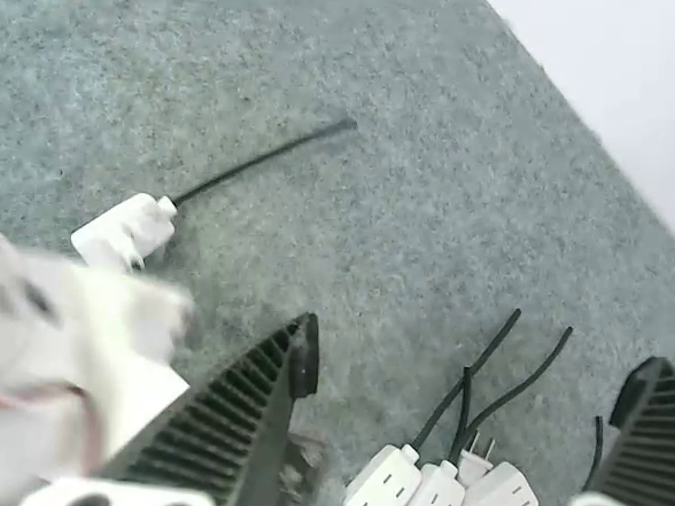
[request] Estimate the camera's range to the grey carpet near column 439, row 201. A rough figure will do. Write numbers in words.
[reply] thirty-eight centimetres
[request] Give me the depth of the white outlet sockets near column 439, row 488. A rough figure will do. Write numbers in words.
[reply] thirty-two centimetres
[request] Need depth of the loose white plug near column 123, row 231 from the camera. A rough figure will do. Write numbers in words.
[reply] twenty-nine centimetres
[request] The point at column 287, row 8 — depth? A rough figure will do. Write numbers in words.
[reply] thirty-seven centimetres
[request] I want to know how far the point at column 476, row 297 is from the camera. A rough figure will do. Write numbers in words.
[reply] thirty-eight centimetres
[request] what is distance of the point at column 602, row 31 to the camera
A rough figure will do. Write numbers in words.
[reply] thirty-eight centimetres
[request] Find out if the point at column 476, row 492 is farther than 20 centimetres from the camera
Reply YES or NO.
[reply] YES
